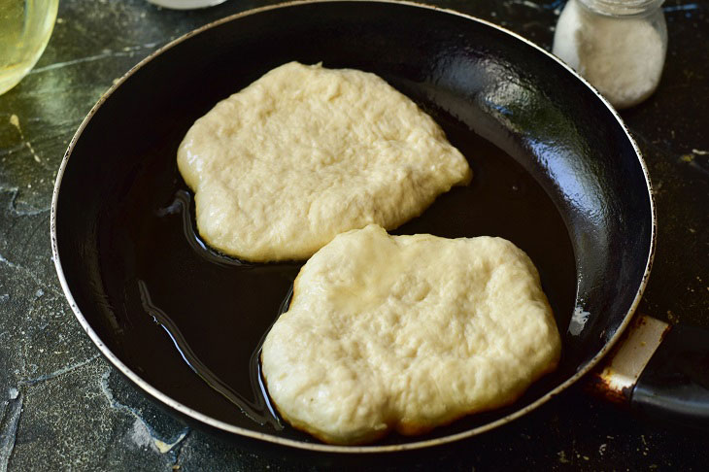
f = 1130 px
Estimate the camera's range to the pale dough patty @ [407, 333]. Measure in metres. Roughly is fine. Around 0.49 m.
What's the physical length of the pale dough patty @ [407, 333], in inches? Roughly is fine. Around 5 in, longest side.
